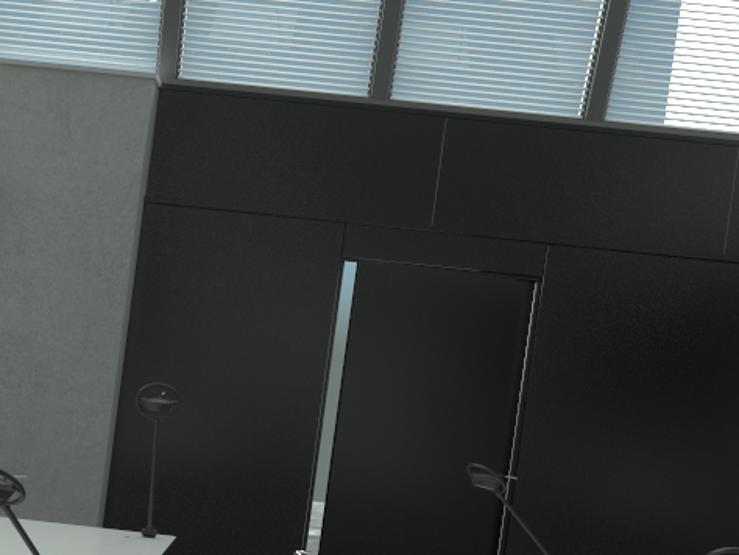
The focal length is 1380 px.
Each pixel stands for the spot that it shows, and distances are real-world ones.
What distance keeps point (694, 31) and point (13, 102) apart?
3094 mm

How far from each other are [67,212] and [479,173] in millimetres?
1899

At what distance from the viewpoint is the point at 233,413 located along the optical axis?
6.40 m

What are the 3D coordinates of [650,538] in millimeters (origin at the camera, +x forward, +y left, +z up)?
(6483, -1302, -1215)

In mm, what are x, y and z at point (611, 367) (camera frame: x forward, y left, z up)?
(6513, -1114, -420)

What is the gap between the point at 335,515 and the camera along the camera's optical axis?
6183 mm

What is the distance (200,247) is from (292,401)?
84 cm

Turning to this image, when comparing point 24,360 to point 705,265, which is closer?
point 24,360

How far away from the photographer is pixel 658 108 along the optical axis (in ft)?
21.7

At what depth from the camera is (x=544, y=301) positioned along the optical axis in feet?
21.4

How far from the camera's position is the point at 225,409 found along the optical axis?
640 centimetres

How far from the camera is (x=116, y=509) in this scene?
635cm

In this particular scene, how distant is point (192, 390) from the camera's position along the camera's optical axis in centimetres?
639

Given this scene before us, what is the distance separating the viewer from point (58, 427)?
20.1ft

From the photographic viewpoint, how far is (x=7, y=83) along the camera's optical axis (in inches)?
246

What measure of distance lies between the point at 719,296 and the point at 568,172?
902mm

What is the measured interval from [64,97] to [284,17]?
1.07 meters

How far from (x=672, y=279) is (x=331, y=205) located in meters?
1.61

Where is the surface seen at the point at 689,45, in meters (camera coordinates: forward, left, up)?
(6.54, -1.44, 1.04)

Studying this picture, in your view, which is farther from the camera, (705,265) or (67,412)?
(705,265)
